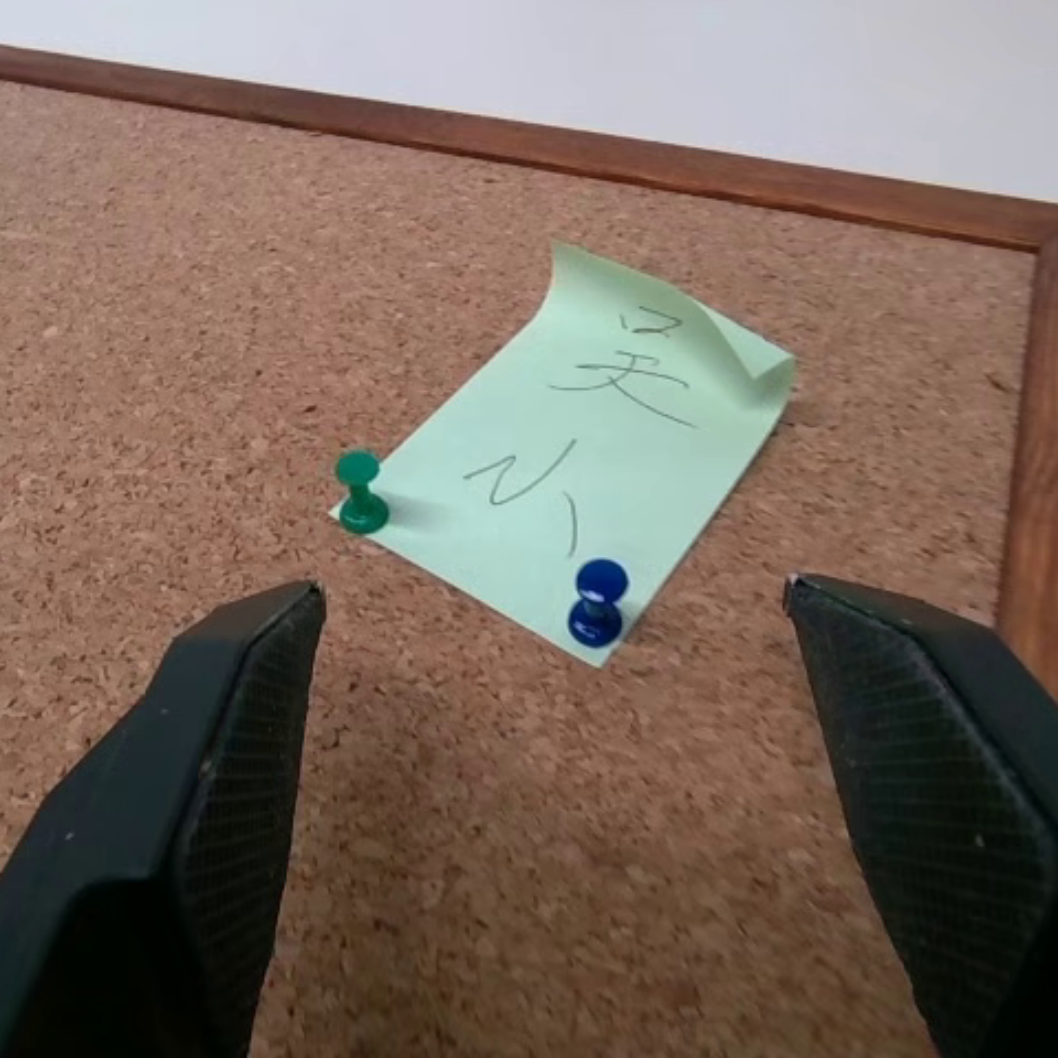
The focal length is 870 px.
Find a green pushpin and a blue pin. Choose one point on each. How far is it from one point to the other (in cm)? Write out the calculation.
Green pushpin: at (364, 512), depth ≈ 13.4 cm
Blue pin: at (596, 618), depth ≈ 11.8 cm
Offset across the image ≈ 3.7 cm
Depth offset = 13.4 − 11.8 = 1.6 cm
Total distance = √(offset across the image² + depth offset²) = √(3.7² + 1.6²) = 4.0 cm
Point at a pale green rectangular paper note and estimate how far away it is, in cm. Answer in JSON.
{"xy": [600, 439], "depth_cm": 14.3}
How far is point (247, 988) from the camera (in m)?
0.07
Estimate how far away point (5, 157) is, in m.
0.23
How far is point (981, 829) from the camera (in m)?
0.07
